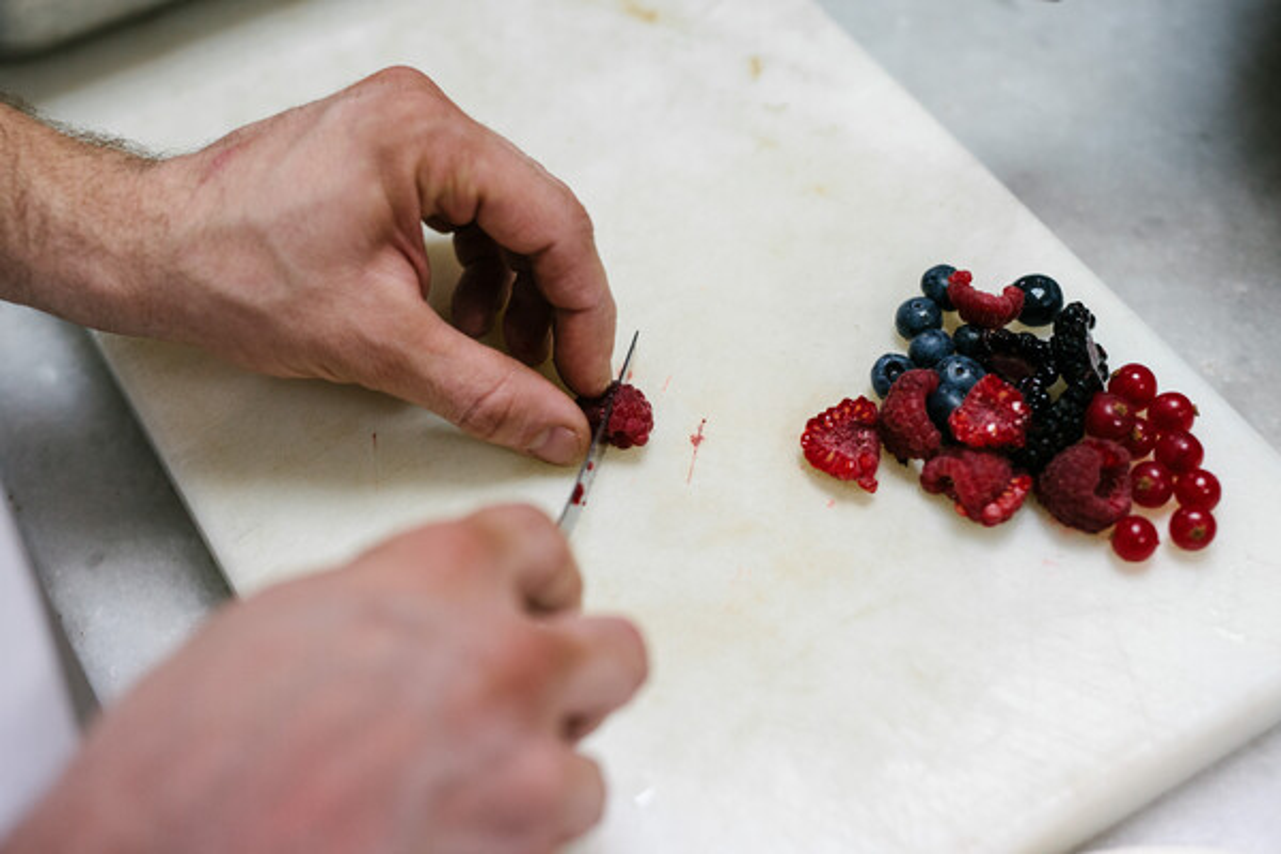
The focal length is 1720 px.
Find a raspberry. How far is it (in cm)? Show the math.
Position in the image: (976, 483)
Opposite edges: (925, 466), (1021, 500)
Size in the image = sqrt((1021 - 925)**2 + (500 - 466)**2) = 102 px
True size ~ 2.6 cm
Depth = focal length * true size / size in the image = 1720 * 2.6 / 102 = 43.8 cm
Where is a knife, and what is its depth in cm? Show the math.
Position in the image: (592, 455)
Opposite edges: (564, 532), (639, 331)
Size in the image = sqrt((639 - 564)**2 + (532 - 331)**2) = 215 px
True size ~ 5.5 cm
Depth = focal length * true size / size in the image = 1720 * 5.5 / 215 = 44.0 cm
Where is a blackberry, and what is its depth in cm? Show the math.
Position in the image: (1055, 430)
Opposite edges: (1021, 468), (1087, 387)
Size in the image = sqrt((1087 - 1021)**2 + (468 - 387)**2) = 104 px
True size ~ 2.7 cm
Depth = focal length * true size / size in the image = 1720 * 2.7 / 104 = 44.7 cm
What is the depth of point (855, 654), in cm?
43.4
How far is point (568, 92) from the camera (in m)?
0.533
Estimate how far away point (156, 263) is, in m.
0.432
